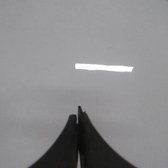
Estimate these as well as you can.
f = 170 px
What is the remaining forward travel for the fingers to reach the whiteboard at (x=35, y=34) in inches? approx. 9.0in
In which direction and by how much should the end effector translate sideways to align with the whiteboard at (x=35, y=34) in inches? 3.1in to the left
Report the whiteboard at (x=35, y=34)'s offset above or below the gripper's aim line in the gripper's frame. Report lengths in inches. 1.5in up
